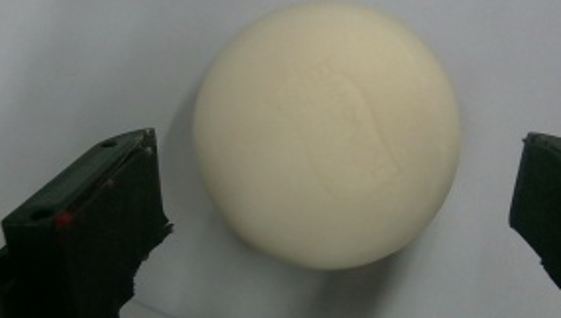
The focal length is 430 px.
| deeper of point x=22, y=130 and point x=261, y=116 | Point x=22, y=130 |
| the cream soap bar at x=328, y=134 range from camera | 97 mm |
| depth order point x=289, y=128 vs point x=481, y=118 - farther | Point x=481, y=118 |
